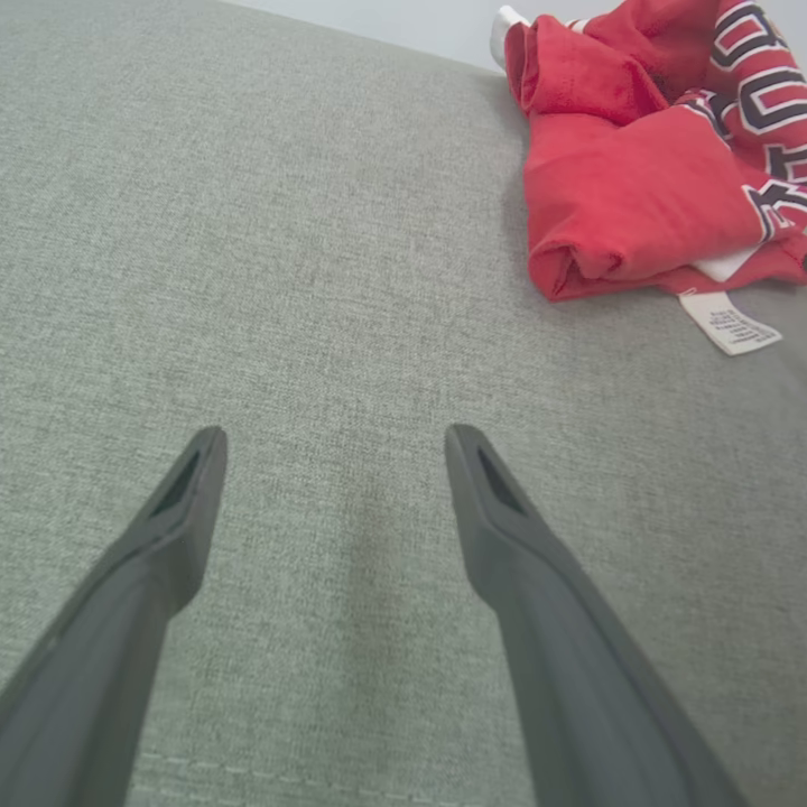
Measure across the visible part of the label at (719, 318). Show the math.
True span ≈ 3.5 cm
Endpoints: (685, 294), (759, 348)
Apparent span = √((759 − 685)² + (348 − 294)²) = 92 px
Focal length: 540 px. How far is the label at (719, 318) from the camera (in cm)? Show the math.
Depth = focal length × true span / apparent span = 540 × 3.5 / 92 = 20.5 cm
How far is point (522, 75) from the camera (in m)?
0.276
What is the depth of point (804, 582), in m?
0.159
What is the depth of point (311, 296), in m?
0.181
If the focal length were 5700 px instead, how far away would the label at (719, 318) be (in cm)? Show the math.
Depth = focal length × true span / apparent span = 5700 × 3.5 / 92 = 216.8 cm
